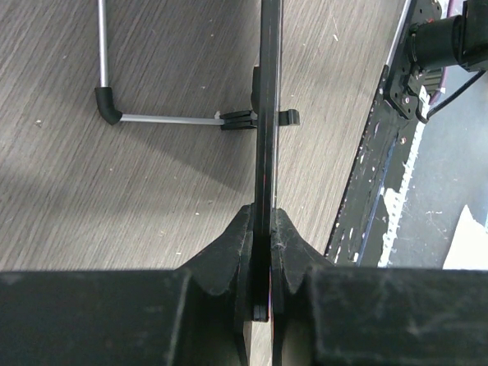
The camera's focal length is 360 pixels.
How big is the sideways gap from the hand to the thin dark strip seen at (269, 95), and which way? Right: 0.3cm.
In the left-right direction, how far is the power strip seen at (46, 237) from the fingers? Not found.
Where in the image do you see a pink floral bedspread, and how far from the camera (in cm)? No pink floral bedspread visible.
